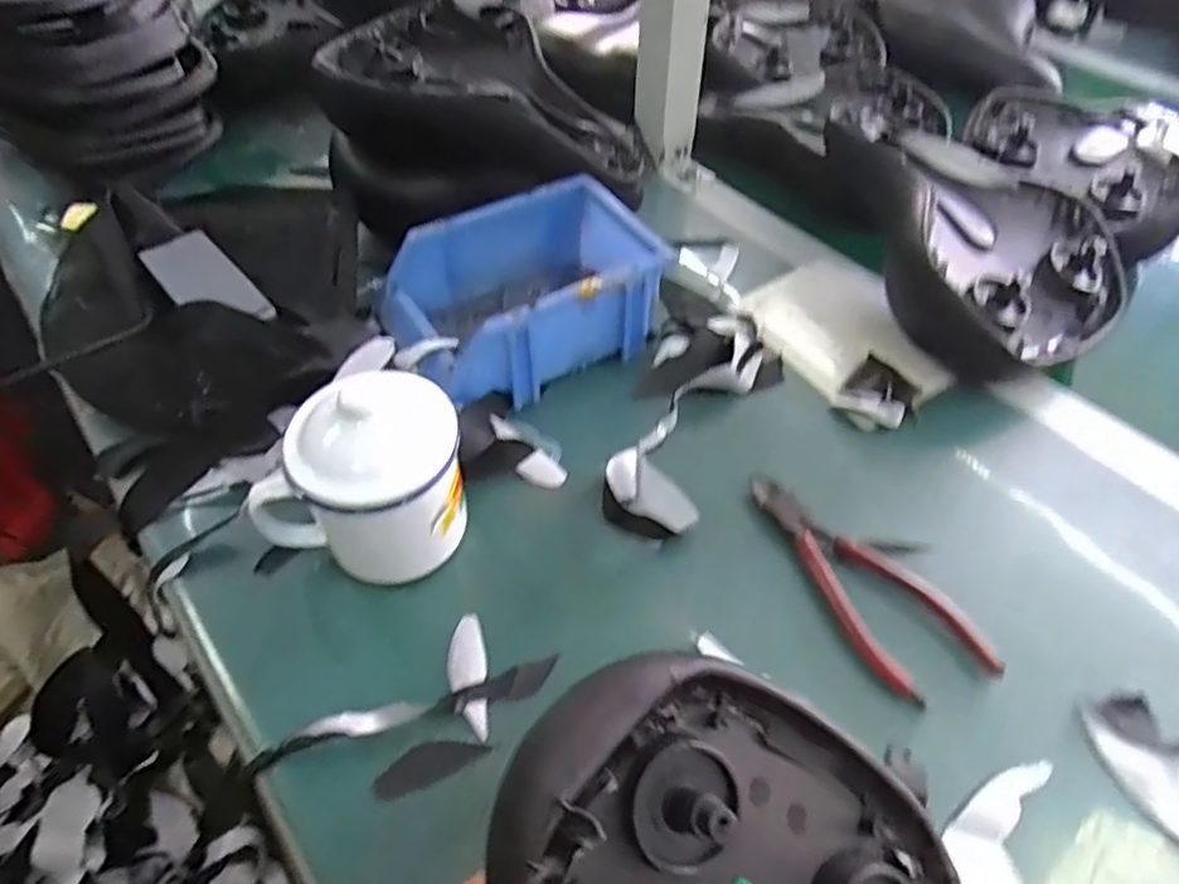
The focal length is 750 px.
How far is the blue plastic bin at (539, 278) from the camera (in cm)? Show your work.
Opposite edges: (398, 344), (648, 227)
Physical size across the view ≈ 19.1 cm
Size in pixels = √((648 − 398)² + (344 − 227)²) = 276 px
Distance = focal length × physical size / size in pixels = 750 × 19.1 / 276 = 51.9 cm
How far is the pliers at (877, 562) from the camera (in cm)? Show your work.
Opposite edges: (752, 478), (925, 704)
Physical size across the view ≈ 15.7 cm
Size in pixels = √((925 − 752)² + (704 − 478)²) = 285 px
Distance = focal length × physical size / size in pixels = 750 × 15.7 / 285 = 41.3 cm
